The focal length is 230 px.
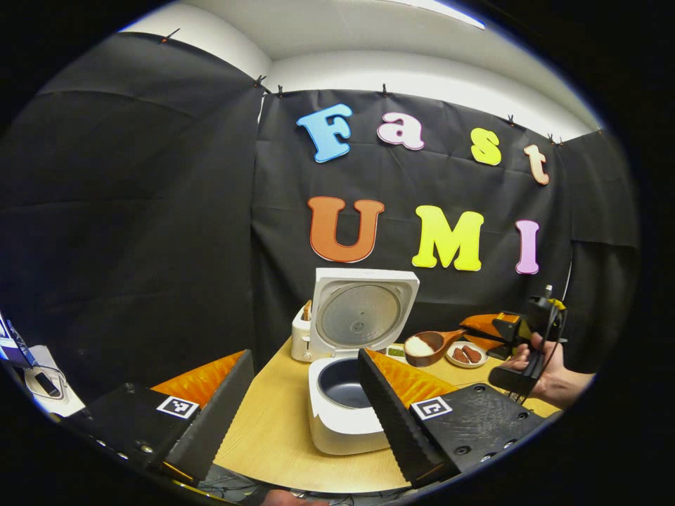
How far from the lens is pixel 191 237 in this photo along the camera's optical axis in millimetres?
647

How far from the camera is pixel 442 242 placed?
901mm

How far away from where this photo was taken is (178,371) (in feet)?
1.855

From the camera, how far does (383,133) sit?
0.884 metres

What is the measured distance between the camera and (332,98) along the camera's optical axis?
873 millimetres

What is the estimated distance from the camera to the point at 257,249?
3.084 feet

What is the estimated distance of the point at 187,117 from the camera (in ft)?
1.710

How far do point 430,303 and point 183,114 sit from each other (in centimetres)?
130.2

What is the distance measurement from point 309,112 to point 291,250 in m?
0.775

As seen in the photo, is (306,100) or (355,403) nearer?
(355,403)

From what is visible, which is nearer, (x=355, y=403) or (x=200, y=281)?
(x=355, y=403)

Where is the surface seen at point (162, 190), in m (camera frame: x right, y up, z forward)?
(-0.544, 0.229, 0.520)

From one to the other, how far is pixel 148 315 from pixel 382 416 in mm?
751

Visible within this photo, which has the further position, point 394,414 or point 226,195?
point 226,195

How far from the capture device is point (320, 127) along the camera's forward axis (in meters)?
0.901

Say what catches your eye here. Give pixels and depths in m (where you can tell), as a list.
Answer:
- light wooden bench (273, 429)
- brown wooden spoon (435, 342)
- white toaster (301, 337): 0.628 m
- white rice cooker (343, 400)

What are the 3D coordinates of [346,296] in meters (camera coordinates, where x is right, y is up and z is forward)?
(0.020, -0.100, 0.449)

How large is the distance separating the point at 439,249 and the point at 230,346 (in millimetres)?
1019
